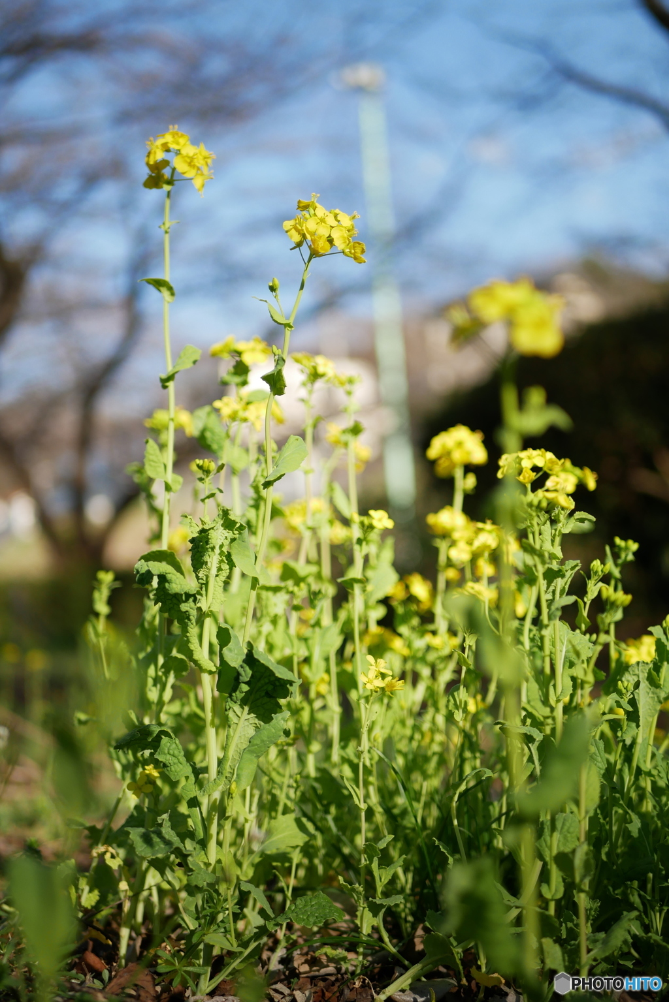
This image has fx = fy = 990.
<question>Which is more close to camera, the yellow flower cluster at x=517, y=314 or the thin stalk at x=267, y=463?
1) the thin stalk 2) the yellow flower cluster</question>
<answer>2)</answer>
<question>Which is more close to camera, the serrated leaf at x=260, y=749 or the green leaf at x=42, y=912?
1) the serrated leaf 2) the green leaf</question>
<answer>2)</answer>
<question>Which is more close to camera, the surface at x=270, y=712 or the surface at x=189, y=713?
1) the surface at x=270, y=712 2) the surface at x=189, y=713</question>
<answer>1)</answer>
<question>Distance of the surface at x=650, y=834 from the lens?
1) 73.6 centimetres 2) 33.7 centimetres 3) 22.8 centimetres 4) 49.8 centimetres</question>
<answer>1)</answer>
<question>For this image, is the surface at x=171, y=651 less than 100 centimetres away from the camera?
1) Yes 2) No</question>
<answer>1)</answer>
